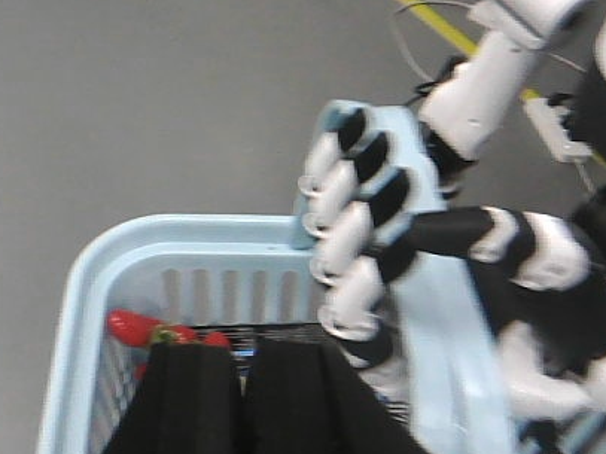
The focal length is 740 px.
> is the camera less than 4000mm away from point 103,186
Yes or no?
yes
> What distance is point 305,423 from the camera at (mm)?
Looks like 94mm.
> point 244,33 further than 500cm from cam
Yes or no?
no
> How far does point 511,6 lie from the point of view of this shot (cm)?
Its depth is about 76.6cm.
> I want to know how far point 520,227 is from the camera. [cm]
31.8cm.
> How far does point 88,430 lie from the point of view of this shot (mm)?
Its depth is about 356mm.
